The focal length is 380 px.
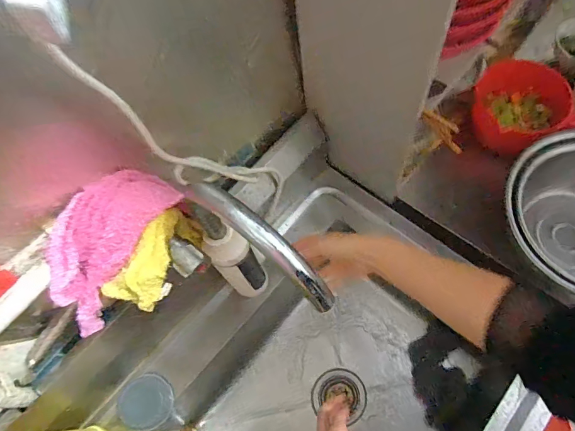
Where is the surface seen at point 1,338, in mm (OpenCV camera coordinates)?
(-302, 135, 435)

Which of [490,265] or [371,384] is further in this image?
[371,384]

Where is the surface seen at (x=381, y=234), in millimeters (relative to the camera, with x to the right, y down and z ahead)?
(176, 36, 682)

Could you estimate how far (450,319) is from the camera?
1.289 feet

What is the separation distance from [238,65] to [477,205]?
45.2cm

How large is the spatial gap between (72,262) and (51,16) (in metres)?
0.23

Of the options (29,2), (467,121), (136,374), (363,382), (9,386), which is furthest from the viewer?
(363,382)

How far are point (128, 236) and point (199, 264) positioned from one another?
0.07 m

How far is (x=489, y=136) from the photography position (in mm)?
640

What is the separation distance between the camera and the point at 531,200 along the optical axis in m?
0.61

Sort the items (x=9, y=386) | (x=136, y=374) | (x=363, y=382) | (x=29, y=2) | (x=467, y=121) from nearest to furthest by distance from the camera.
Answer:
(x=29, y=2) < (x=9, y=386) < (x=136, y=374) < (x=467, y=121) < (x=363, y=382)

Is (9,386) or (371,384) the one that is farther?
(371,384)

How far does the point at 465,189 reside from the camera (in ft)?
2.16

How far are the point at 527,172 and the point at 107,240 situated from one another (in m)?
0.57

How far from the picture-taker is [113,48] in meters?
0.50

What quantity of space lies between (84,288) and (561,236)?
2.276 feet

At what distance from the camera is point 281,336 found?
761 millimetres

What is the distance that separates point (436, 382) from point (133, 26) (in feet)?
2.49

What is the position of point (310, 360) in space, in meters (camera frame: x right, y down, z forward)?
(0.050, 0.297, 0.748)

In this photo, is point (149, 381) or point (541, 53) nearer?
point (149, 381)

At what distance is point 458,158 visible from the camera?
668 millimetres

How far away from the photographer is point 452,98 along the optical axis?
0.67 metres

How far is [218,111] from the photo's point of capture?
1.945 feet
